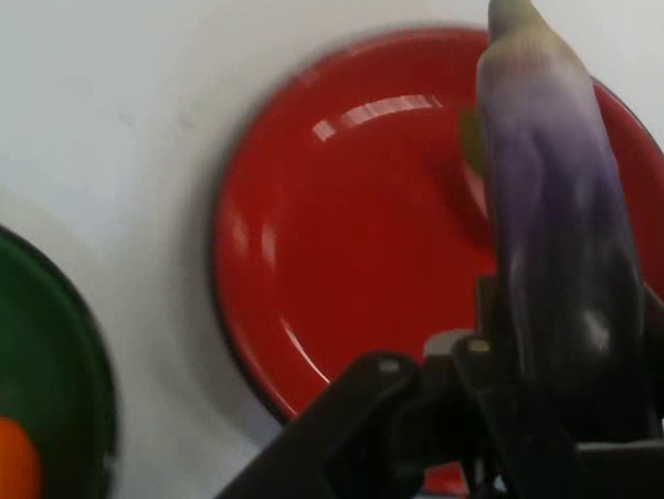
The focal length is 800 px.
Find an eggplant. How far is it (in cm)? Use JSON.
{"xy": [558, 223], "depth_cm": 14.8}
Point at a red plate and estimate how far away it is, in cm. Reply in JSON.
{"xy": [347, 260], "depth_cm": 40.4}
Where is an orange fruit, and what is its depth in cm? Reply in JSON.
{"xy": [9, 459], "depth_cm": 30.9}
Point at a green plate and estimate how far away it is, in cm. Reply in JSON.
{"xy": [41, 381], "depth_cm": 34.5}
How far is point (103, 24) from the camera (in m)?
0.432
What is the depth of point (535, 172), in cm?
15.1
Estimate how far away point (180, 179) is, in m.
0.407
